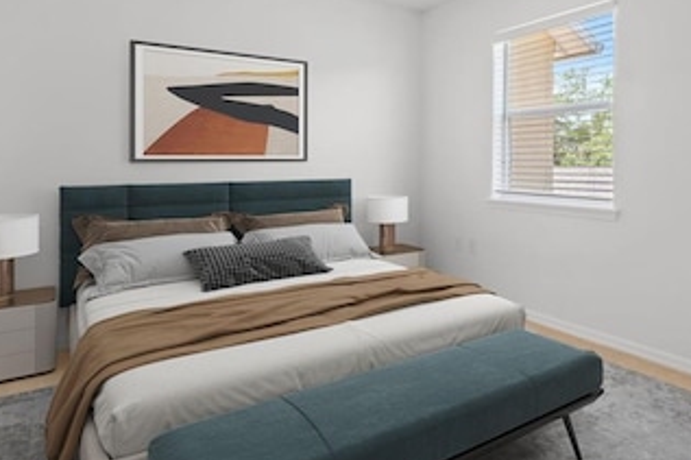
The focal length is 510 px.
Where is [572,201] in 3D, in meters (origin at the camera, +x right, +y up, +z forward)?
(1.68, 0.25, 3.81)

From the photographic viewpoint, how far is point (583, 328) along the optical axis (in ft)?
12.4

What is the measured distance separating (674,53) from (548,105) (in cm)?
99

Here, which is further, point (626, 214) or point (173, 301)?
point (626, 214)

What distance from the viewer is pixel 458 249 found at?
4.69 meters

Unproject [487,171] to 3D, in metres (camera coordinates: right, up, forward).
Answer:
(1.20, 0.54, 4.31)

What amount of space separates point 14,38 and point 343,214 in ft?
8.66

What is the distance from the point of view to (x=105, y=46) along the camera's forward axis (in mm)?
3318

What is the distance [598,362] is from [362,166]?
2.74m

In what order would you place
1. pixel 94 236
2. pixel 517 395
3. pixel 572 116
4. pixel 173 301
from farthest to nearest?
1. pixel 572 116
2. pixel 94 236
3. pixel 173 301
4. pixel 517 395

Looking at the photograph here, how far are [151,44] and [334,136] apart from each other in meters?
1.69

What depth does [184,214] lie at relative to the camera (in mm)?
3678

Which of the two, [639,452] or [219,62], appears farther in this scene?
[219,62]

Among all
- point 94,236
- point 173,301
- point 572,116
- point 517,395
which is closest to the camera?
point 517,395

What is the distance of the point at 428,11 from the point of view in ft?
15.5

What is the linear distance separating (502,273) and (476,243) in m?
0.34

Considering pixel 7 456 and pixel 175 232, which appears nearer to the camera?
pixel 7 456

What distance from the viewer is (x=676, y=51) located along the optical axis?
2.98 metres

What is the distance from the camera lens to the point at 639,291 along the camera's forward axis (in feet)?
11.1

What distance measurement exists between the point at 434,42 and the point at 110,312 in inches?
145

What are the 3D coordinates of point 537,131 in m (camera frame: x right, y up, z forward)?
(1.52, 0.82, 4.00)

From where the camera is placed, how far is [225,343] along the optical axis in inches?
84.7

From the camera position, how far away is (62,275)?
10.9 ft
